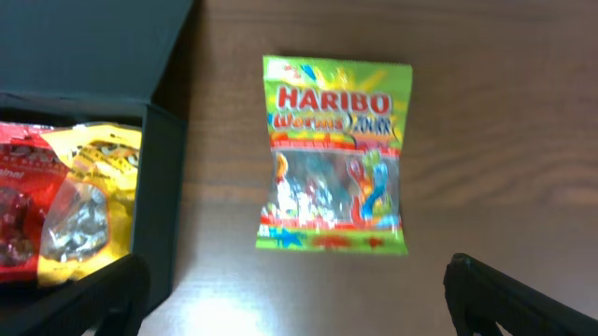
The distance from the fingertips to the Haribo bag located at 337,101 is 8.6 inches.
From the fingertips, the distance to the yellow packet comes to 9.9 inches.
